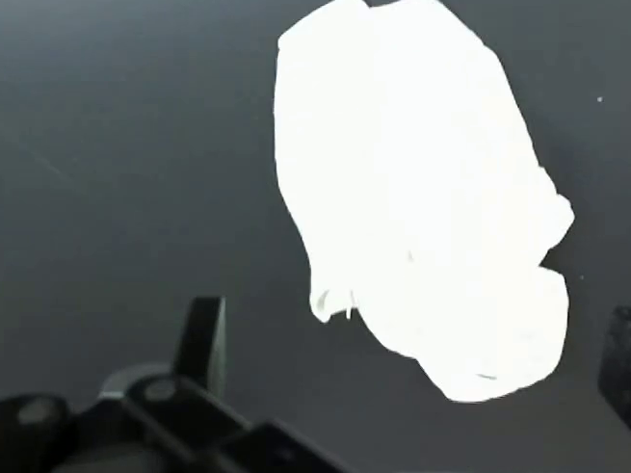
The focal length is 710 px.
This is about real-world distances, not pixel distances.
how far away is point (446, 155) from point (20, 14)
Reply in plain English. Close to 31.3 centimeters.
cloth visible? yes
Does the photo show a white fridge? no
